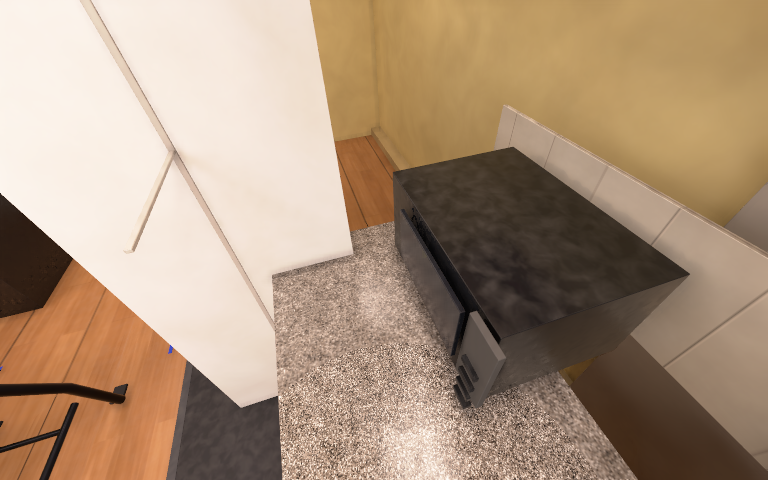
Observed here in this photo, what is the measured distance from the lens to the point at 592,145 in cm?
106.6

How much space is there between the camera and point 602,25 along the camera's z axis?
0.936 m

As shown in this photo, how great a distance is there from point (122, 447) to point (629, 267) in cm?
214.4

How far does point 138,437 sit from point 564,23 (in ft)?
8.361

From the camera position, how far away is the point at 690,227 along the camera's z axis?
1.951 ft

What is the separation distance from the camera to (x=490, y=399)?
69.1cm

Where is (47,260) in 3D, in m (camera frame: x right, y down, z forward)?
(-2.449, 0.149, 2.189)

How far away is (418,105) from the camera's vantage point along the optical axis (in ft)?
8.039

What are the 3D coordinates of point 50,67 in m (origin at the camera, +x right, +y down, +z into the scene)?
(-0.581, -0.300, 0.524)

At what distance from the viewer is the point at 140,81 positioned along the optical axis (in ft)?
1.879

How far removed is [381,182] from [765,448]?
271.2 centimetres

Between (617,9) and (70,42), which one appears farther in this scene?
(617,9)

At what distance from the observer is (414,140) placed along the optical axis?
2.728 metres

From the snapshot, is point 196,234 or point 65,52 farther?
point 196,234

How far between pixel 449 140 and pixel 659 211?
157.9cm

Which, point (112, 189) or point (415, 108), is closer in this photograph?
point (112, 189)

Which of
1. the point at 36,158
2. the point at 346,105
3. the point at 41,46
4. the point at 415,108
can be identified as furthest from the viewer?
the point at 346,105

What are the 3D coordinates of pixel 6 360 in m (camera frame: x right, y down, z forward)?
(-2.258, 0.721, 1.799)

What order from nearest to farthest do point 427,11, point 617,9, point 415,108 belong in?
point 617,9, point 427,11, point 415,108

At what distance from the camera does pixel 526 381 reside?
0.708m

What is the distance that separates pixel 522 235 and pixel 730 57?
63.8 centimetres

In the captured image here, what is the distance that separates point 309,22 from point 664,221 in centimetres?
83.7

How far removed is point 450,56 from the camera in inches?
71.37
